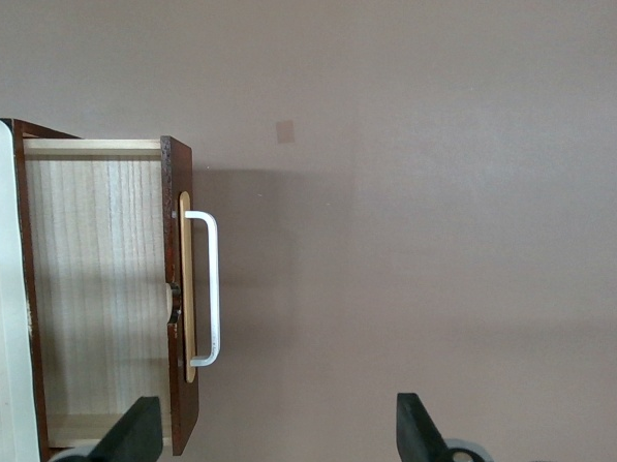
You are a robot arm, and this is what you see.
what's the side-to-side gap from the fingers to the white handle at pixel (191, 214)
A: left 10.4 cm B: right 10.4 cm
Answer:
A
How much approach distance remains between the fingertips and the white handle at pixel (191, 214)?
A: 60.9 cm B: 17.3 cm C: 26.3 cm D: 40.0 cm
Answer:
C
Find the gripper-frame vertical offset from the pointing axis to the white handle at pixel (191, 214).
A: up 5.0 cm B: down 5.0 cm
Answer:
A
